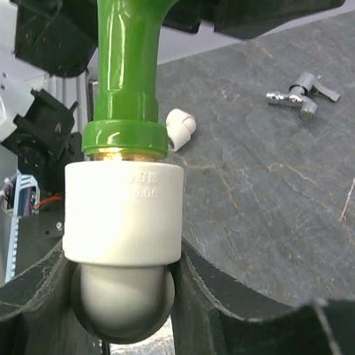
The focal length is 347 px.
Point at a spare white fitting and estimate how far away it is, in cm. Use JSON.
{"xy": [180, 127], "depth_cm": 50.5}
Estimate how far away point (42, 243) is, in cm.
47.6
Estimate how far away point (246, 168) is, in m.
0.476
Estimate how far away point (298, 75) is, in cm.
55.6
